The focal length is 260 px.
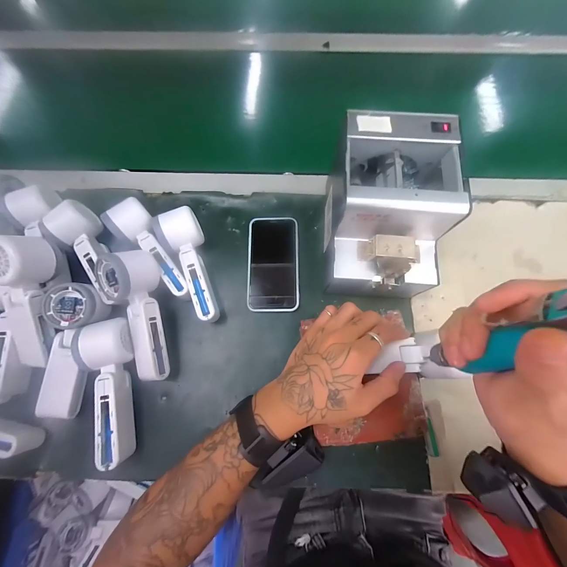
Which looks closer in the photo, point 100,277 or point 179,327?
point 100,277

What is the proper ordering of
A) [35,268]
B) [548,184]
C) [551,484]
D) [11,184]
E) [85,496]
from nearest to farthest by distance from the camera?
[551,484]
[35,268]
[11,184]
[548,184]
[85,496]

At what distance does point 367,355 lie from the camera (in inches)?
10.30

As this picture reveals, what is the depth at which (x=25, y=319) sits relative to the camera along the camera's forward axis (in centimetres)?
31.7

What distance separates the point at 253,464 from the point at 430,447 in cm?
21.4

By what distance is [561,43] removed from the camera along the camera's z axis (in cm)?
58.9

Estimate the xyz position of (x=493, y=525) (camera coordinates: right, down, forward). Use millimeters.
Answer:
(496, 573, 621)

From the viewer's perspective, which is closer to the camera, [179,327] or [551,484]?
[551,484]

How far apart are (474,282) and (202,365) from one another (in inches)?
16.18

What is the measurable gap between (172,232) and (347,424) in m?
0.327

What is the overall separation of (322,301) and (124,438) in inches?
11.85

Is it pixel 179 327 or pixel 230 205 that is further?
pixel 230 205

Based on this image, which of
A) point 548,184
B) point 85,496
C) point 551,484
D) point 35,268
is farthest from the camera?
point 85,496

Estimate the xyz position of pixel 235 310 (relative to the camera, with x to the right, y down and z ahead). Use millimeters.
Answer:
(-69, 39, 377)

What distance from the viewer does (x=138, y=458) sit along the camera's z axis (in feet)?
1.061

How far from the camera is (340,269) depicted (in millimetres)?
310

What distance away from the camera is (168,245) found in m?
0.358

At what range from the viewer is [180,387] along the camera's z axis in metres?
0.353

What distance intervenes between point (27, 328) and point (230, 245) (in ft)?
0.888

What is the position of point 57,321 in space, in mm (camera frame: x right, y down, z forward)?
(-278, 46, 322)

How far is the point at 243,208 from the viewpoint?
421 millimetres

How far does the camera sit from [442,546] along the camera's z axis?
1.294ft

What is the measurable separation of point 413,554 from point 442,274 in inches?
15.66
